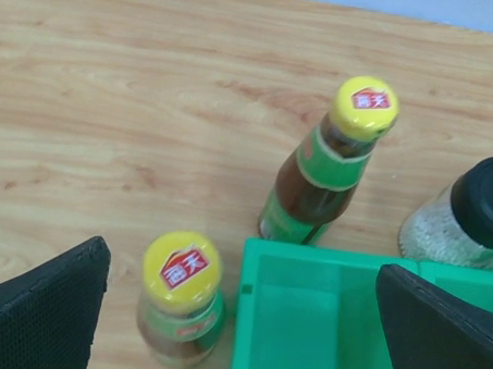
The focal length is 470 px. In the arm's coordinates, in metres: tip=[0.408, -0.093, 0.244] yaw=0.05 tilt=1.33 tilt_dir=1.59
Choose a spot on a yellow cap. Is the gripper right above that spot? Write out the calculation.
Yellow cap: pixel (182, 262)
Where the gripper would land: (214, 342)
Gap right in the image ≈ -0.019 m
Gap up in the image ≈ 0.014 m
Image right, in the arm's axes = (cos(yaw), sin(yaw)) = (cos(0.05), sin(0.05)) = (0.999, 0.050)
Image up, in the arm's axes = (-sin(yaw), cos(yaw)) = (-0.050, 0.999)
Move = gap right × image right + gap up × image up = -0.019 × (0.999, 0.050) + 0.014 × (-0.050, 0.999) = (-0.020, 0.013) m
Goal = tip + move = (0.408, -0.093) + (-0.020, 0.013) = (0.388, -0.080) m
Distance to move = √((-0.020)² + 0.013²) = 0.024 m
Lined up (within 0.02 m)? 0.024 ≥ 0.02, so no
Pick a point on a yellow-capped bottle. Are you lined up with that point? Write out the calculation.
Yellow-capped bottle: pixel (322, 168)
Where the gripper would land: (214, 342)
Gap right in the image ≈ 0.054 m
Gap up in the image ≈ 0.089 m
Image right, in the arm's axes = (cos(yaw), sin(yaw)) = (cos(0.05), sin(0.05)) = (0.999, 0.050)
Image up, in the arm's axes = (-sin(yaw), cos(yaw)) = (-0.050, 0.999)
Move = gap right × image right + gap up × image up = 0.054 × (0.999, 0.050) + 0.089 × (-0.050, 0.999) = (0.049, 0.092) m
Goal = tip + move = (0.408, -0.093) + (0.049, 0.092) = (0.457, -0.001) m
Distance to move = √(0.049² + 0.092²) = 0.104 m
Lined up (within 0.02 m)? 0.104 ≥ 0.02, so no
